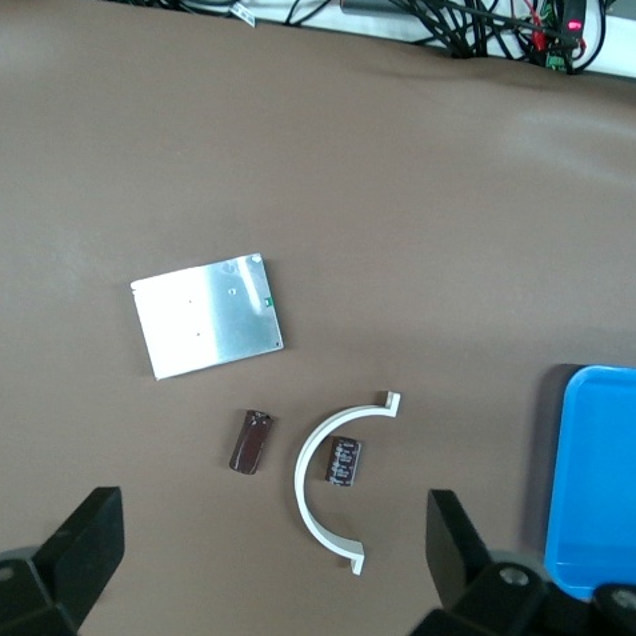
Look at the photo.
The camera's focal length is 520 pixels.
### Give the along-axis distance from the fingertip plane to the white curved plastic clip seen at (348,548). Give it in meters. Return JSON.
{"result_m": 0.373}

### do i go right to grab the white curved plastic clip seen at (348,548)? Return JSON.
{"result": true}

